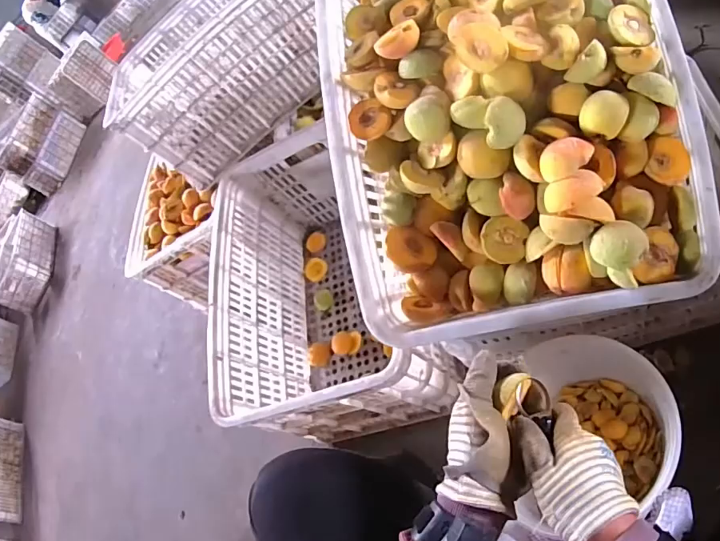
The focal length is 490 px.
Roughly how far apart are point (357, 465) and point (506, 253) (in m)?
0.258

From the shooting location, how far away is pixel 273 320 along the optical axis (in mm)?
992

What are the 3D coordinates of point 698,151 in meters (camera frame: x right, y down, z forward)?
(0.295, -0.124, 0.361)

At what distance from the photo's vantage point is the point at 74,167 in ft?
10.338

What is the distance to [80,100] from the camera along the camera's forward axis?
3521 millimetres

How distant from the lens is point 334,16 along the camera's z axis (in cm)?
53.1

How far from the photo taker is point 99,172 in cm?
241.6

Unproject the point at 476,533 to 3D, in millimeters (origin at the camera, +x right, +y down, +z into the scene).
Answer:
(77, 185, 303)

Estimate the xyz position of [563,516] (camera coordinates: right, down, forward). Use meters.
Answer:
(0.149, 0.185, 0.313)

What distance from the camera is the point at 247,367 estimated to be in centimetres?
86.6

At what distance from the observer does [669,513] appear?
1.299 ft

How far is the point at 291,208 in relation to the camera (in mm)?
1102

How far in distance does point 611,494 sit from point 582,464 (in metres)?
0.035

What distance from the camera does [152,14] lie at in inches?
165.39
